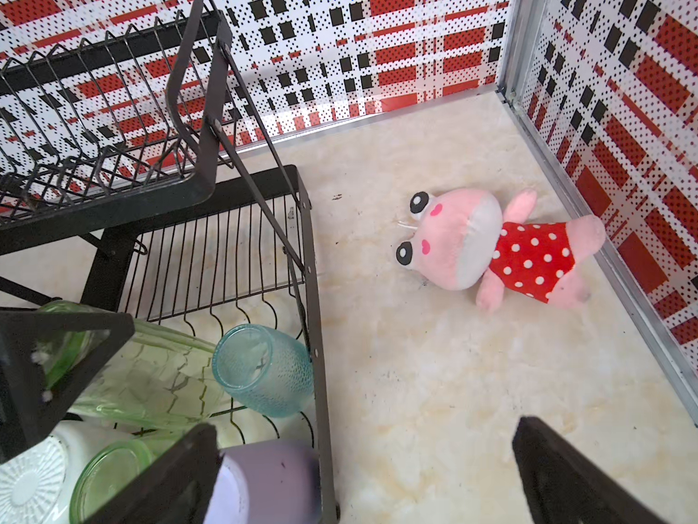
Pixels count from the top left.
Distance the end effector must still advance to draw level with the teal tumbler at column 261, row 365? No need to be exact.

Along the gripper's pointing direction, the teal tumbler at column 261, row 365 lies ahead of the fingertips by 14 cm.

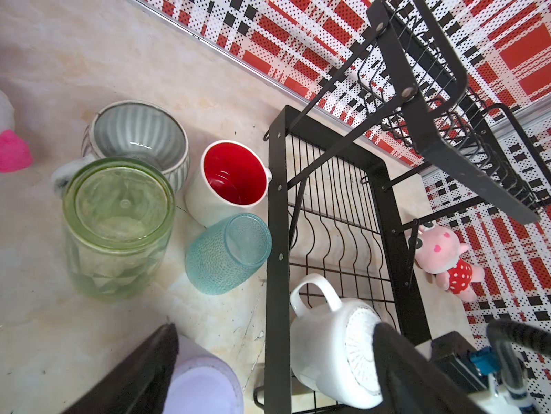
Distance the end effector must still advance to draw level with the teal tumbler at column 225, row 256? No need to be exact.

Along the gripper's pointing direction, the teal tumbler at column 225, row 256 lies ahead of the fingertips by 11 cm.

